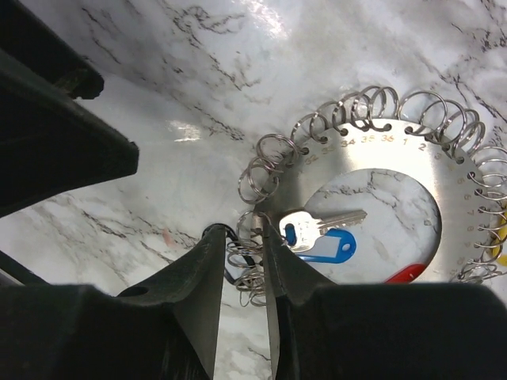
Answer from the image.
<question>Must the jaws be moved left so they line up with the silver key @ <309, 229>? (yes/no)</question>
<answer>no</answer>
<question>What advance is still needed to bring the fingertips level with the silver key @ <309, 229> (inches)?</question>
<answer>about 0.9 in</answer>
